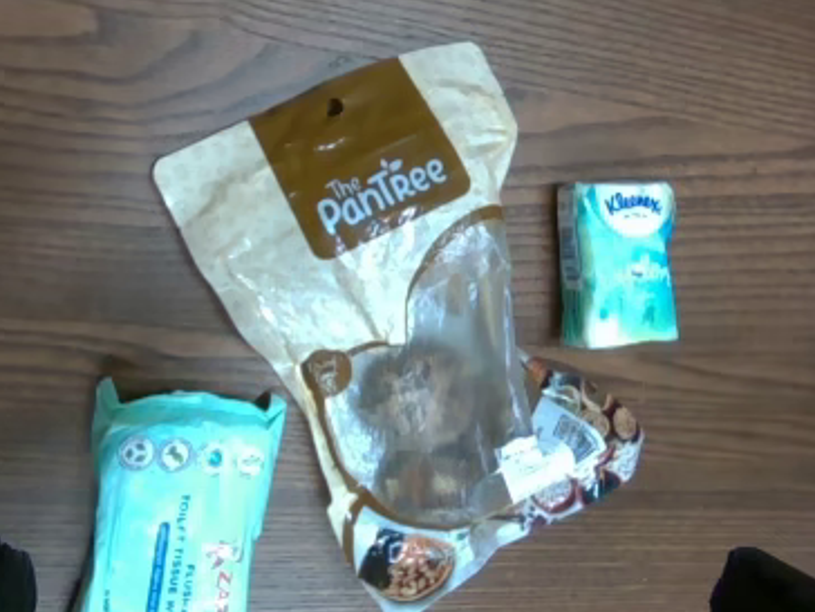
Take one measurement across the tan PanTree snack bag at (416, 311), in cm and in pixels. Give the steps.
True size ≈ 21.0 cm
Edges: (307, 92), (525, 529)
Apparent size = sqrt((525 - 307)^2 + (529 - 92)^2) = 488 px
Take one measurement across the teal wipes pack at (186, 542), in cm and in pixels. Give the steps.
True size ≈ 6.4 cm
Edges: (97, 529), (252, 552)
Apparent size = sqrt((252 - 97)^2 + (552 - 529)^2) = 157 px
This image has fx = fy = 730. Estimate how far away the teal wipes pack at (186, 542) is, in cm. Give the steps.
Distance = focal length * true size / apparent size = 730 * 6.4 / 157 = 29.8 cm
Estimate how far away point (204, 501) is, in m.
0.297
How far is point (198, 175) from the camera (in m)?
0.289
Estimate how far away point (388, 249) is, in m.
0.290
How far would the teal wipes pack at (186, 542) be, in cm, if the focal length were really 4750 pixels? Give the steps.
Distance = focal length * true size / apparent size = 4750 * 6.4 / 157 = 193.6 cm
